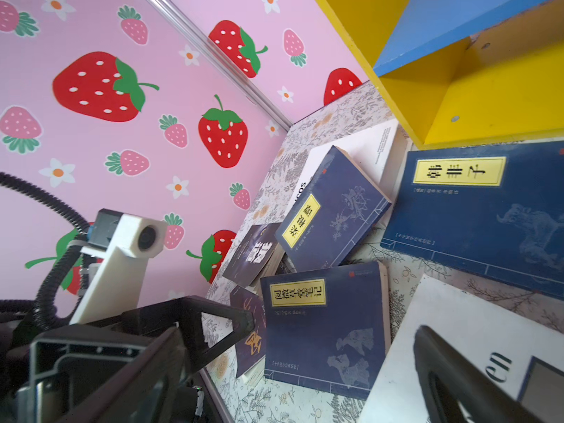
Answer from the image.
Which side of the navy book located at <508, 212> are the jaws on in the picture, left or right?
left
Would the fingertips undershoot the smooth blue board located at <435, 22> if the gripper advanced 11 cm?
yep
From the camera's view, does the smooth blue board located at <435, 22> sit left or right of the gripper?
right
Is the yellow label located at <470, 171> inside the sphere of radius 20 cm centered on the gripper fingertips?
nope
Up or down: where is the yellow label in the image relative to the smooth blue board located at <435, 22>?
down
On the screen, to get to the navy book, which vertical direction does the smooth blue board located at <435, 22> need to take?
down
